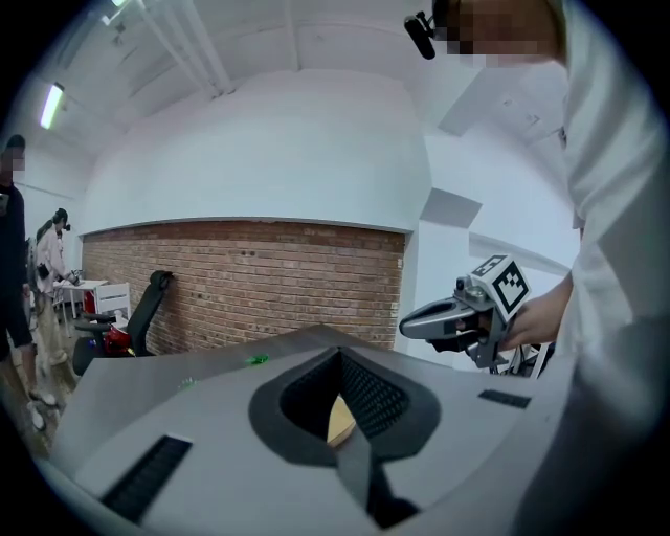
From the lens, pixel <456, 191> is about 73cm away.
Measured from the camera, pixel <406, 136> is 94cm away.
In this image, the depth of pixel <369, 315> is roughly 107cm.
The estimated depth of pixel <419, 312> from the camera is 24cm.
